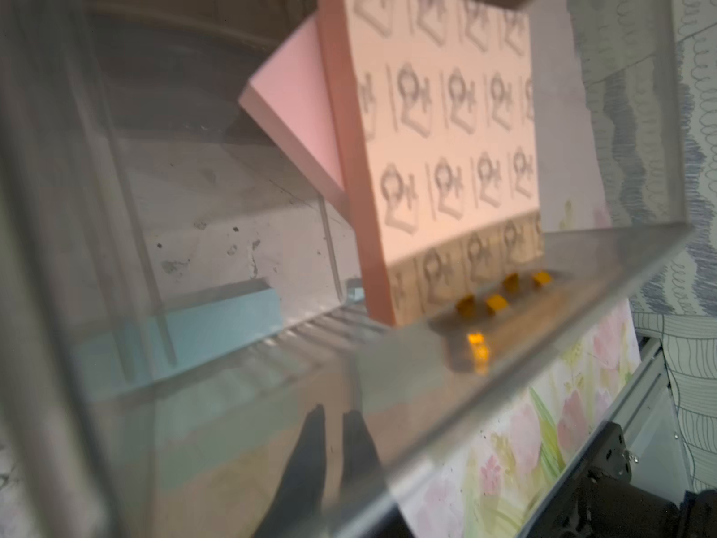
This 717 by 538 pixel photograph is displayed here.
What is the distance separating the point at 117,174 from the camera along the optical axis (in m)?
0.137

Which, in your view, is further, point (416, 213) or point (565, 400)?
point (565, 400)

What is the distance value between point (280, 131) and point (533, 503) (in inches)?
15.18

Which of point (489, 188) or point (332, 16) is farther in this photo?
point (489, 188)

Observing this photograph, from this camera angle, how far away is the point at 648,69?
1.467ft

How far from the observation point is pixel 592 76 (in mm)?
495

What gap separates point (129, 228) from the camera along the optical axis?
139mm

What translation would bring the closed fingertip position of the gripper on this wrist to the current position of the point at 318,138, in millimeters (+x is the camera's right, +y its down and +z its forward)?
(-6, -88, 0)

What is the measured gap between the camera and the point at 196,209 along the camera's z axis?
0.513ft

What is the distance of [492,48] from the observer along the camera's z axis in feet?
0.375

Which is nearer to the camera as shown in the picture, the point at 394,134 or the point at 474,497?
the point at 394,134

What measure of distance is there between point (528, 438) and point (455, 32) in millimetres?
338

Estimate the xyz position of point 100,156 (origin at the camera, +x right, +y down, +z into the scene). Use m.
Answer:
(-0.123, -0.050, 0.134)

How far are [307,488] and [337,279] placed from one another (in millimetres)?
139

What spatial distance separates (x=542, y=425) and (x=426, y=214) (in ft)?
1.061

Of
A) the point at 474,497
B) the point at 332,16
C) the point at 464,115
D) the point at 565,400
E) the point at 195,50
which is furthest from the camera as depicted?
the point at 565,400

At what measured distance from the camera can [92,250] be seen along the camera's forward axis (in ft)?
0.429

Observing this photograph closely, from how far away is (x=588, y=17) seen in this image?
477 millimetres

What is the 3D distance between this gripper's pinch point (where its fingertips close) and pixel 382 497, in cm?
3.3

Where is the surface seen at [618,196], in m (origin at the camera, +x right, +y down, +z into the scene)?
(0.411, -0.108, 0.512)

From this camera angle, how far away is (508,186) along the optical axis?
128mm

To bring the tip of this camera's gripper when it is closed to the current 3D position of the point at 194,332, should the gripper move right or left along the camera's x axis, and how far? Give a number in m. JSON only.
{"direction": "left", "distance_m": 0.078}

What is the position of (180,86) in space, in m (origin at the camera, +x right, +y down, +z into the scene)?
(-0.097, -0.093, 0.155)

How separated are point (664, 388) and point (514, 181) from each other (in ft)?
1.989

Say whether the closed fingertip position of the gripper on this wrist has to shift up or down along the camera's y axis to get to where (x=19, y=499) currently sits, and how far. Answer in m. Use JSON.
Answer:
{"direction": "down", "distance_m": 0.040}

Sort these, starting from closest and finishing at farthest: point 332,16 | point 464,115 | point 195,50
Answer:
point 332,16, point 464,115, point 195,50

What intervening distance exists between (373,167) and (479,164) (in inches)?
1.90
